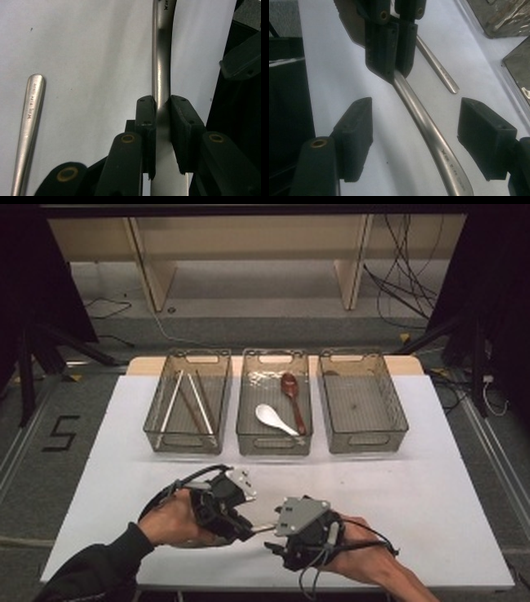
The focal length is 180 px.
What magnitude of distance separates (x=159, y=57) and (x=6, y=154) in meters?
0.14

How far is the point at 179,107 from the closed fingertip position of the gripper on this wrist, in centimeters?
3.2

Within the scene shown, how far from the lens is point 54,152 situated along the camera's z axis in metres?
0.15

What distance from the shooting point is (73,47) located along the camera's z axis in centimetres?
17.0

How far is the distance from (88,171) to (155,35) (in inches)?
2.87

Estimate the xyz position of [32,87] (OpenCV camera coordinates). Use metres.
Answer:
(-0.083, -0.009, 0.159)

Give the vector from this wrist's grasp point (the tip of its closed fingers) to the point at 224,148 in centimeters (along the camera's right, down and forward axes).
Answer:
(1.2, 1.0, -5.4)

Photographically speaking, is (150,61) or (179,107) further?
(150,61)

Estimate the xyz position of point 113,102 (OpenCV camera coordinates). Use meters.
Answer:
(-0.015, 0.004, 0.167)

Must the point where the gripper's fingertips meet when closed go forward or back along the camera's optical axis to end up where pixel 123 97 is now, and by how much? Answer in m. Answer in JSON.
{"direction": "forward", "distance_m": 0.057}

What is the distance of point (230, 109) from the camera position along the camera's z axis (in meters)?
0.23

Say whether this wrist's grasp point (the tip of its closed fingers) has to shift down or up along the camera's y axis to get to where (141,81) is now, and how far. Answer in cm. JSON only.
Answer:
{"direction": "up", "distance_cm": 2.4}

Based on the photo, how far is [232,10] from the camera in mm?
201

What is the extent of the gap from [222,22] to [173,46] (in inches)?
2.80

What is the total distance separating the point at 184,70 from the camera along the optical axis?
0.18 metres

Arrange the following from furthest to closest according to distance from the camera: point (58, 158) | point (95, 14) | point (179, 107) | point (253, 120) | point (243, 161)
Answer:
1. point (253, 120)
2. point (95, 14)
3. point (58, 158)
4. point (179, 107)
5. point (243, 161)

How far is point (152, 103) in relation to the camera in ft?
0.28

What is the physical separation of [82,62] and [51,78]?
3.1 centimetres

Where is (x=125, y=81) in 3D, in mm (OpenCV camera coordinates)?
(-5, -16, 172)

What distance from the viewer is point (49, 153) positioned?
0.507ft

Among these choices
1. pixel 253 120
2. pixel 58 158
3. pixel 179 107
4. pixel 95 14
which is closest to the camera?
pixel 179 107

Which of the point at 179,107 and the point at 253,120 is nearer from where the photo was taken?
the point at 179,107

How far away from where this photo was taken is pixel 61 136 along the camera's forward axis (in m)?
0.16

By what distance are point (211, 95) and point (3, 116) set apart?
0.19 meters

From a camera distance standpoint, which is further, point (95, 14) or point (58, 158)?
point (95, 14)

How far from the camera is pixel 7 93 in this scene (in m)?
0.16

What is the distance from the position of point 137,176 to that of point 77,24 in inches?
6.39
